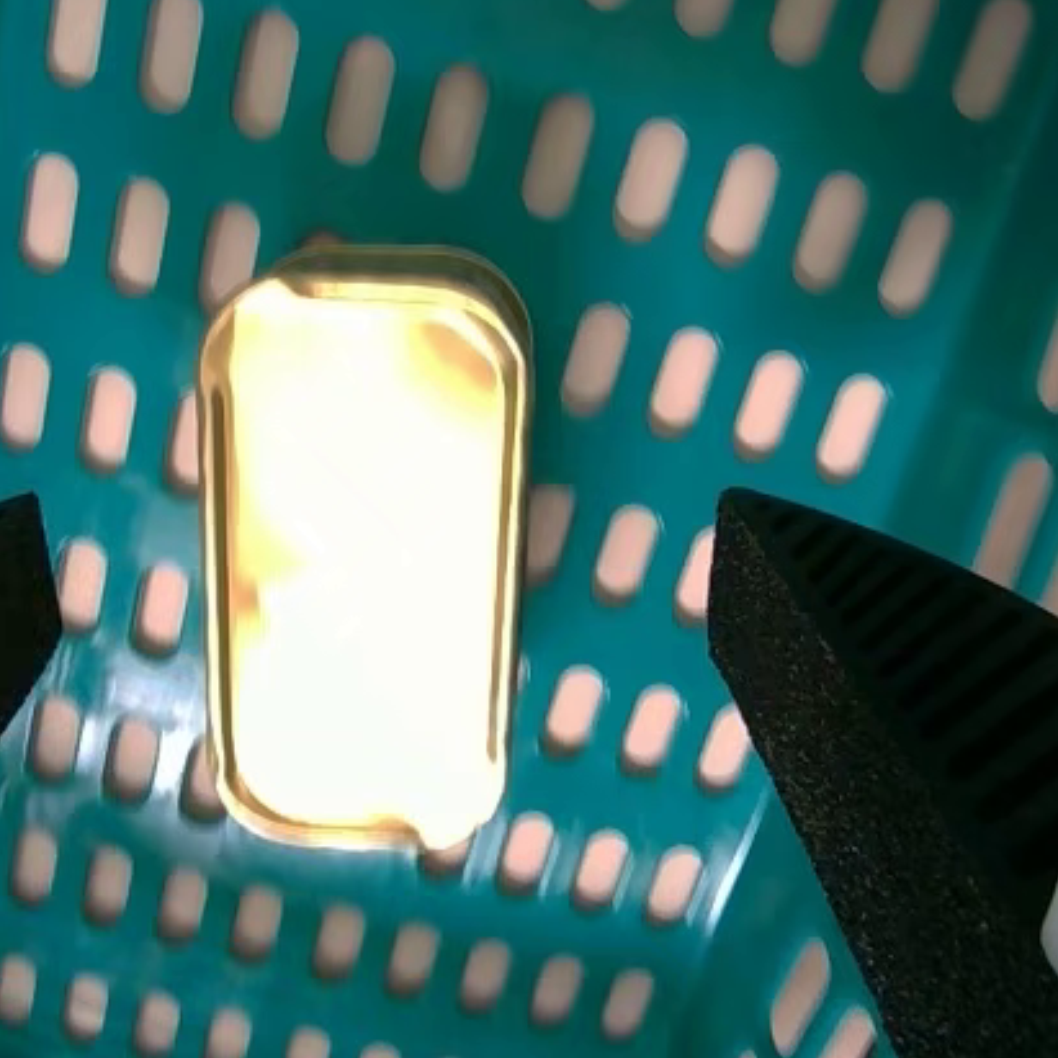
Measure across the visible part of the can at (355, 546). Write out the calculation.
True size ≈ 5.0 cm
Edges: (205, 539), (521, 554)
Size in pixels = √((521 - 205)² + (554 - 539)²) = 316 px
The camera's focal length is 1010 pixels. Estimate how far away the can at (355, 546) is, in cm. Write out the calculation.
Distance from the camera = focal length · true size / size in pixels = 1010 · 5.0 / 316 = 16.0 cm
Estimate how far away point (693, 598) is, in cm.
21.1
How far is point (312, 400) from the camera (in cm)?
14.9
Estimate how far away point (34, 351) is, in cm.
19.7
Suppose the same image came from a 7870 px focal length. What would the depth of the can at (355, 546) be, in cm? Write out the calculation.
Distance from the camera = focal length · true size / size in pixels = 7870 · 5.0 / 316 = 124.5 cm
